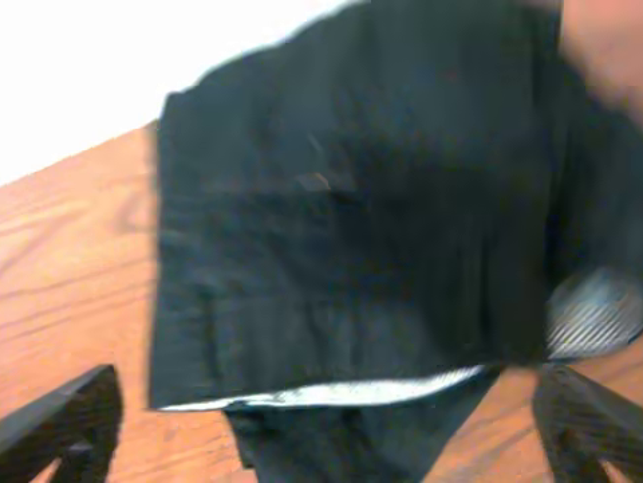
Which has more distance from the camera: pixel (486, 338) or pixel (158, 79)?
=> pixel (158, 79)
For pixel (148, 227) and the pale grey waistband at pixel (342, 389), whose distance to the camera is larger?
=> pixel (148, 227)
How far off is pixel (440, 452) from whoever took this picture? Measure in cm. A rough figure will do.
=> 21 centimeters
